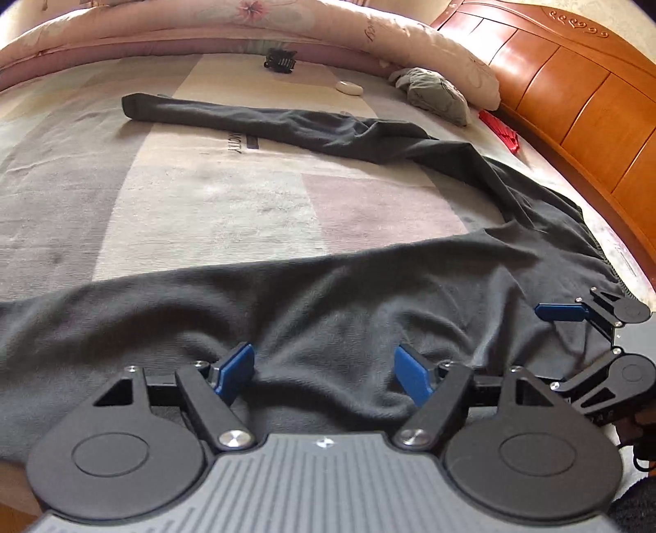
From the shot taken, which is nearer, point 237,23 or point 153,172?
point 153,172

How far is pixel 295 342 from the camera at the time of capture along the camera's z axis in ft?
0.57

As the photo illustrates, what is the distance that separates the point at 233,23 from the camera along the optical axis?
563mm

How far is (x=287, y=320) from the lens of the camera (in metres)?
0.18

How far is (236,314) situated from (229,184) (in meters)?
0.14

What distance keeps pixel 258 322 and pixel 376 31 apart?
0.88 metres

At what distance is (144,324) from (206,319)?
38 millimetres

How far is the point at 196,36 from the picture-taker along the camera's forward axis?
22.54 inches

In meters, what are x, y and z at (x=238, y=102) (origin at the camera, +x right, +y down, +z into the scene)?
(-0.130, -0.265, 0.397)

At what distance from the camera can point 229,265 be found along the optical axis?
18.7 cm

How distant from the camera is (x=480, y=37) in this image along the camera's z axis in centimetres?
98.7

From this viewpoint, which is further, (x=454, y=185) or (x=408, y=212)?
(x=454, y=185)

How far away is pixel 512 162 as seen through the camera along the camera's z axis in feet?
1.91

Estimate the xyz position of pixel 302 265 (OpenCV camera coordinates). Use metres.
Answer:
(-0.015, -0.008, 0.202)

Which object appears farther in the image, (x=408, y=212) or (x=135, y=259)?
(x=408, y=212)

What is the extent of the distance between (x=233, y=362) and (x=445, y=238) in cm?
21.5

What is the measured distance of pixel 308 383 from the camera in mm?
156

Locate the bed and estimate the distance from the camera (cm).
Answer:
(185,197), 23.2 cm
